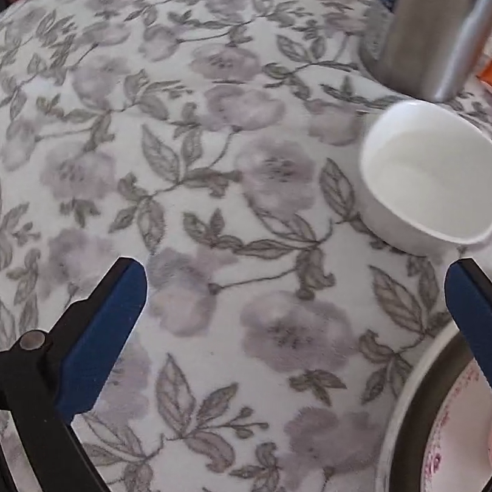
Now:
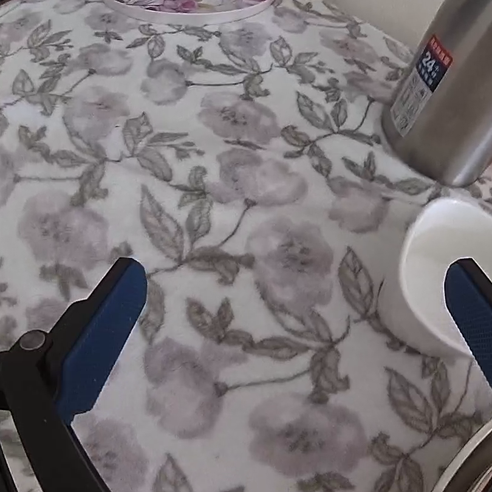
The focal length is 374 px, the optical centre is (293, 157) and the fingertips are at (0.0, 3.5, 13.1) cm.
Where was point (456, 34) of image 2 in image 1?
out of view
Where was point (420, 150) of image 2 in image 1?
[394, 70]
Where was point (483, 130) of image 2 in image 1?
[449, 44]
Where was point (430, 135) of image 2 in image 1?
[400, 54]
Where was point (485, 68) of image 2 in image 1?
out of view
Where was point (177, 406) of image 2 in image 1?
[176, 307]
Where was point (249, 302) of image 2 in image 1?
[238, 210]
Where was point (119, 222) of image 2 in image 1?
[125, 157]
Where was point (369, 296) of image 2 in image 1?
[350, 200]
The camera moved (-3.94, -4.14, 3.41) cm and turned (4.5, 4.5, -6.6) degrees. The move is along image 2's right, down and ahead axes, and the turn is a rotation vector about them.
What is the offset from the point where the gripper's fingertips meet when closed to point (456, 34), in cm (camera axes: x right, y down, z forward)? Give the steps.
Match in image 1: out of view, so can't triangulate
Depth ≈ 26.6 cm
Right of the camera ≈ 13.0 cm
Down from the camera ≈ -9.8 cm
From the fingertips = (right, down, depth) - fingertips = (13.0, -9.8, 26.6) - (0.0, 3.5, 13.1) = (13.0, -13.3, 13.5) cm
Is that point where the fingertips would close? no
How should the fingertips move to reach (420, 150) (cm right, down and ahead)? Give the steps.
Match in image 1: (394, 70)
Lens distortion: small
With the camera's turn undone = (394, 70) rotated by (-4.5, -4.5, 6.6) degrees = (369, 112)
Disparity in x = 369 - 420 = -51 px
Pixels from centre = 369 - 293 = 76 px
Depth = (focal length × move right - pixels from centre × move ahead) / disparity = (374 × (-3.94) - 76 × 3.41) / (-51) = (-1473.56 - 259.16) / (-51) = -1732.72 / (-51) = 34.0 cm
Right of the camera ≈ 12.0 cm
Down from the camera ≈ -0.7 cm
From the fingertips = (right, down, depth) - fingertips = (12.0, -0.7, 34.0) - (0.0, 3.5, 13.1) = (12.0, -4.2, 20.9) cm
Is that point where the fingertips would close? no
